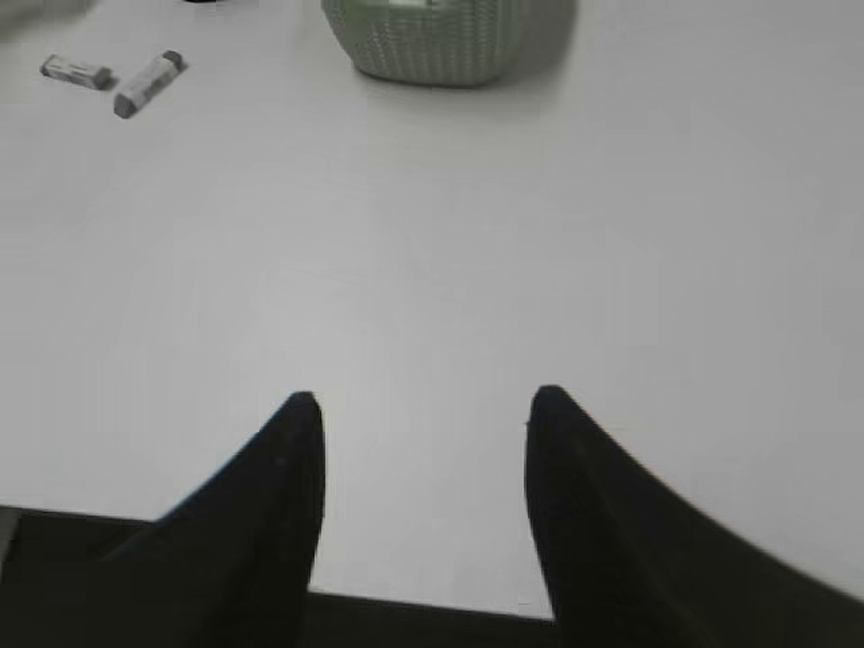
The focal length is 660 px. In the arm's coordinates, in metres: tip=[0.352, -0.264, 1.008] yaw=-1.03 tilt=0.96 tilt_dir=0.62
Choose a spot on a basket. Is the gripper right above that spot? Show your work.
Basket: at (429, 41)
Spot straight below the gripper: (476, 590)
Offset right in the image ≈ -0.013 m
Offset up in the image ≈ 0.323 m
Image right, in the arm's axes = (cos(yaw), sin(yaw)) = (cos(-1.03), sin(-1.03)) = (0.515, -0.857)
Image up, in the arm's axes = (-sin(yaw), cos(yaw)) = (0.857, 0.515)
Move = offset right * image right + offset up * image up = -0.013 * (0.515, -0.857) + 0.323 * (0.857, 0.515) = (0.270, 0.177) m
Goal = tip + move = (0.352, -0.264) + (0.270, 0.177) = (0.622, -0.087) m
Distance to move = sqrt(0.270^2 + 0.177^2) = 0.323 m
Lined up (within 0.02 m)? 0.323 >= 0.02, so no
